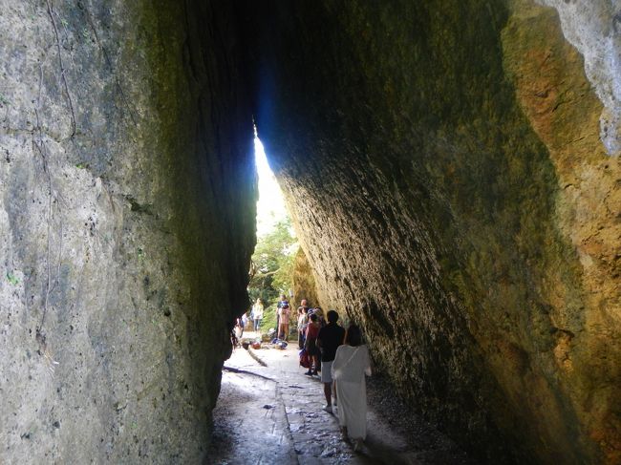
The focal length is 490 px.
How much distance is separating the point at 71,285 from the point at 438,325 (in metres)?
4.59

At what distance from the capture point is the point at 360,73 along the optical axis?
4.54m

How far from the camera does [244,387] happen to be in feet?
31.7

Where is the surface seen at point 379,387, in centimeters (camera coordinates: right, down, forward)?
(126, 281, 895)

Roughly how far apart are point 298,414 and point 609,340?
5.21 metres

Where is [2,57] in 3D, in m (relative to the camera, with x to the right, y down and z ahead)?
(-1.24, -0.70, 1.98)

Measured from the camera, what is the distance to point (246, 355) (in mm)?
14312

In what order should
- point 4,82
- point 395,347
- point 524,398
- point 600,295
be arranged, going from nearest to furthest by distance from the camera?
point 4,82
point 600,295
point 524,398
point 395,347

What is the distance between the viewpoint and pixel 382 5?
398 centimetres

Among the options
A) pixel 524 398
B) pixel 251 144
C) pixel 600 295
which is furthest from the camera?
pixel 251 144

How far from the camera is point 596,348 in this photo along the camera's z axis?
3.35 meters

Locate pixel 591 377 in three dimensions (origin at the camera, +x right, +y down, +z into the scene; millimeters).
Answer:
(1951, 1007, 3416)

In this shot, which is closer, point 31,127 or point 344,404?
point 31,127

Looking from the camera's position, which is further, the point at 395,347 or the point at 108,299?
the point at 395,347

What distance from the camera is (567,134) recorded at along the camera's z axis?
3.13m

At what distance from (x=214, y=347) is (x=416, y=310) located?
271 centimetres

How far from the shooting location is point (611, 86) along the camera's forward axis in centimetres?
308

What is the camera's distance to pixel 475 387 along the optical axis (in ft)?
17.8

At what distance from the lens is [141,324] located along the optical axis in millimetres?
3027

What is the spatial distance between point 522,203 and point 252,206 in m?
7.06

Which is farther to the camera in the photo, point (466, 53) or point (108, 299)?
point (466, 53)

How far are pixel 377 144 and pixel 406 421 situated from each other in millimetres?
4316

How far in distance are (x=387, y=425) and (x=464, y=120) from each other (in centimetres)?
494
